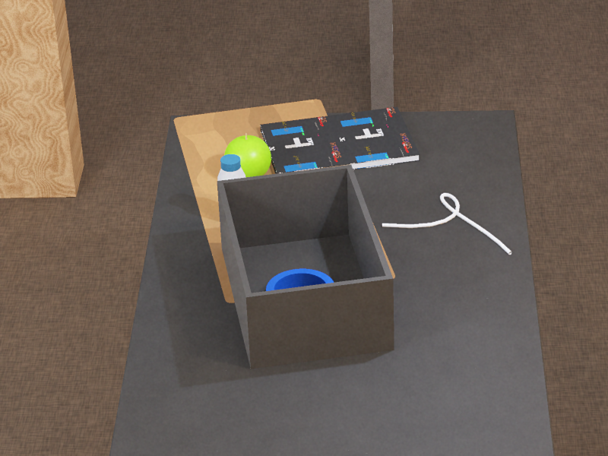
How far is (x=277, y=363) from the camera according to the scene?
2625 millimetres

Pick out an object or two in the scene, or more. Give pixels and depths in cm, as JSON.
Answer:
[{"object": "book", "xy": [340, 141], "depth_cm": 309.5}]

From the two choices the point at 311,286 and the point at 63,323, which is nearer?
the point at 311,286

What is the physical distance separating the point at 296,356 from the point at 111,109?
224.1cm

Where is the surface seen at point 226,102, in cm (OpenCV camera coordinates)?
(-19.2, -31.1, 477.2)

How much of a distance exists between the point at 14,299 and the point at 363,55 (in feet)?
4.266

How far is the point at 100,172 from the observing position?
14.817ft

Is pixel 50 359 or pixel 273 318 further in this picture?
pixel 50 359

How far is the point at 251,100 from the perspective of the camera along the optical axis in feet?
15.671

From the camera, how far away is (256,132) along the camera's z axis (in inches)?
124.11

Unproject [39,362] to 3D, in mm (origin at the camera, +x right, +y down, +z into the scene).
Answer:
(-537, 274, 3907)

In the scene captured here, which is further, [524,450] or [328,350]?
[328,350]

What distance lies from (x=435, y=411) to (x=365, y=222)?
12.39 inches

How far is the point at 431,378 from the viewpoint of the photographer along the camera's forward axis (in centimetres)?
258.9

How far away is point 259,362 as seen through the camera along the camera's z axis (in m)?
2.618

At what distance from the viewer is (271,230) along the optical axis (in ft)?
9.374

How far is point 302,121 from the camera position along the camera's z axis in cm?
315.4

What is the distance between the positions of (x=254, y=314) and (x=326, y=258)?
0.286 metres
